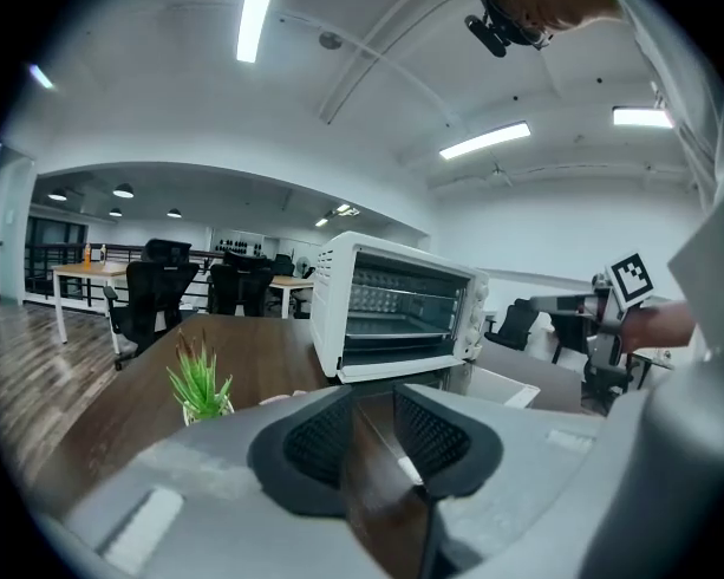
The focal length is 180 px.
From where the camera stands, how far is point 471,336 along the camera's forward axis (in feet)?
1.380

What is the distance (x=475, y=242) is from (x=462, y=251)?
27.5cm

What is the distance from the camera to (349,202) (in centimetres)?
260.3

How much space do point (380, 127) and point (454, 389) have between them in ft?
10.834

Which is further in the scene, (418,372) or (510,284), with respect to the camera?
(510,284)

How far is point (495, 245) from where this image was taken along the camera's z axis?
2.425 m

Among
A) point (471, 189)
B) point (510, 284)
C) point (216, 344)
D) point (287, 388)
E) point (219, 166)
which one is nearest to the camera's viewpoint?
point (287, 388)

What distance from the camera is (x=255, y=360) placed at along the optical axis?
1.065 feet

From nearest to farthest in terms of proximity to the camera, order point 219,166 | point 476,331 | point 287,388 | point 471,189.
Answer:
point 287,388 < point 476,331 < point 219,166 < point 471,189

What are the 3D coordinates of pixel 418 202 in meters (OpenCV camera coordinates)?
(1.077, -1.672, 3.129)

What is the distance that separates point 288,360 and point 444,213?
149.10 inches

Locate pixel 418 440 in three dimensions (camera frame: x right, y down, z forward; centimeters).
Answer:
(3.0, 8.0, 7.5)

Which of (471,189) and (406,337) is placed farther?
(471,189)

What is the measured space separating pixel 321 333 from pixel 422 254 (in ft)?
0.795

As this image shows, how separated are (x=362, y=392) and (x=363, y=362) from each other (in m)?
0.066

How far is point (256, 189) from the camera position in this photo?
144.95 inches

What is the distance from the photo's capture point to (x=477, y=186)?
252.9 centimetres

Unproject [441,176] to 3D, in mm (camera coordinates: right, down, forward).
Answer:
(1492, -2162, 2896)

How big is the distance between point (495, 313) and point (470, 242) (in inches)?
50.51

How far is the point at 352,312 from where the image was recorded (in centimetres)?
53.9

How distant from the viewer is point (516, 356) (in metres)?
0.522

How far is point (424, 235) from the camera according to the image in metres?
3.481

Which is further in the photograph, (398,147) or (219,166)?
(398,147)
